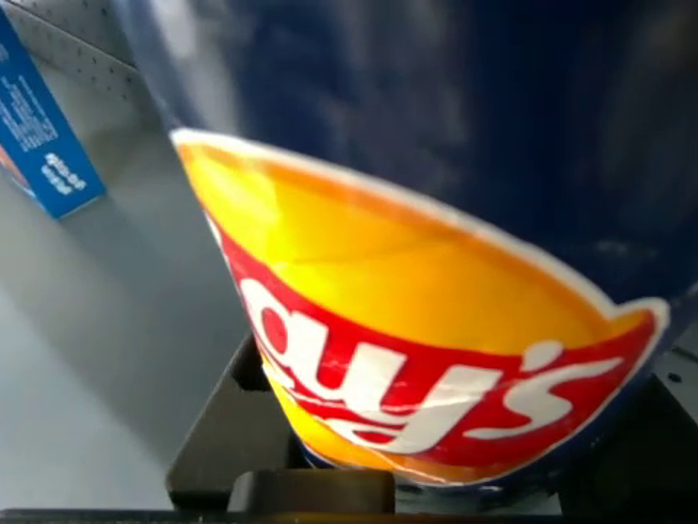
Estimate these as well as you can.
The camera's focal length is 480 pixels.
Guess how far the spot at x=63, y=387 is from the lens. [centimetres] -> 24.5 centimetres.
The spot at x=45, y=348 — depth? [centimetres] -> 26.4 centimetres.
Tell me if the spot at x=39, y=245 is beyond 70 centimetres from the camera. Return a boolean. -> False
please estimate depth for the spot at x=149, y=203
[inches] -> 13.3 inches.
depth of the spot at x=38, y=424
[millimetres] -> 233 millimetres.
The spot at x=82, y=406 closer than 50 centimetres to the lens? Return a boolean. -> True
